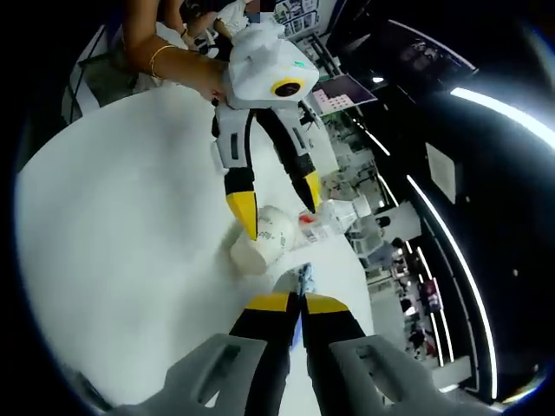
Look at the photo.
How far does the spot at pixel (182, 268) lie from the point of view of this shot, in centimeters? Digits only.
16.6
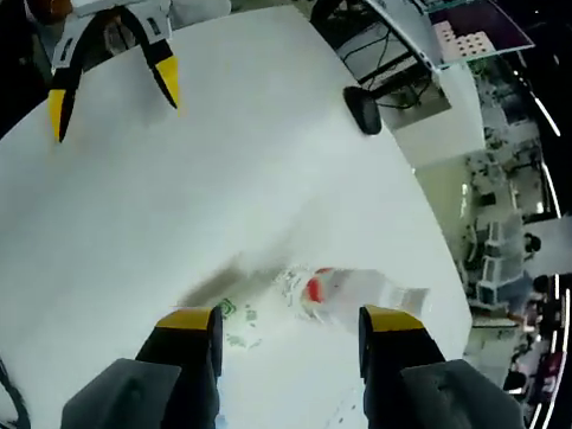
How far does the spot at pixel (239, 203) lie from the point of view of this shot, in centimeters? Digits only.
27.9
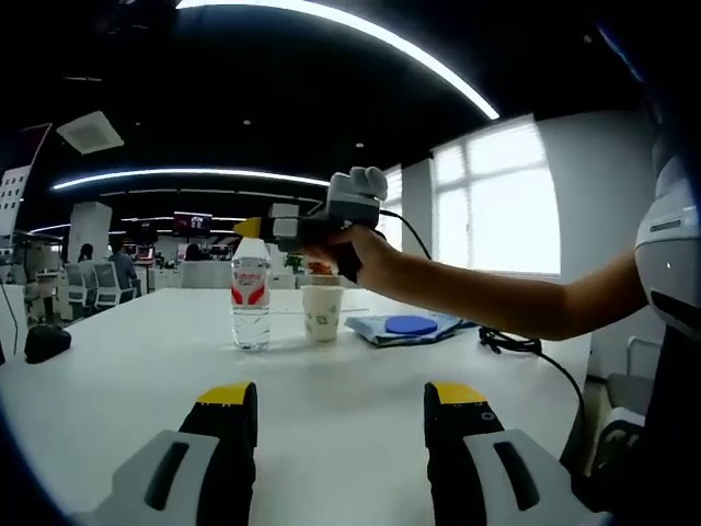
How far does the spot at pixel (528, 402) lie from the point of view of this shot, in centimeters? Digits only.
14.8
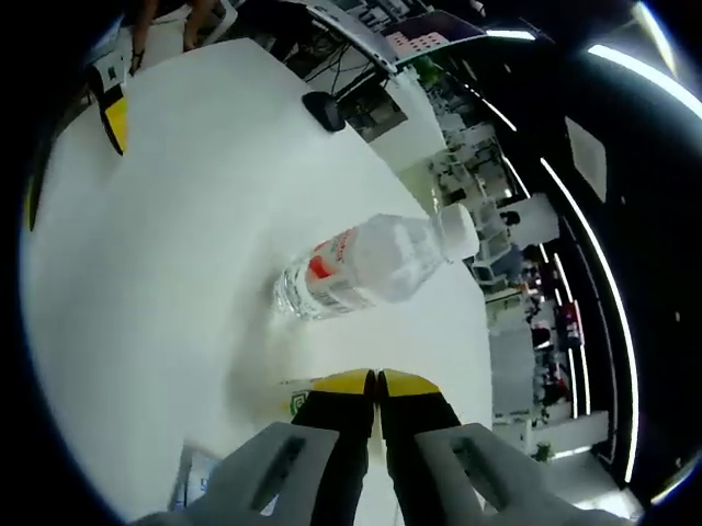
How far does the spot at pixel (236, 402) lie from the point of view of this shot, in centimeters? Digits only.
14.7
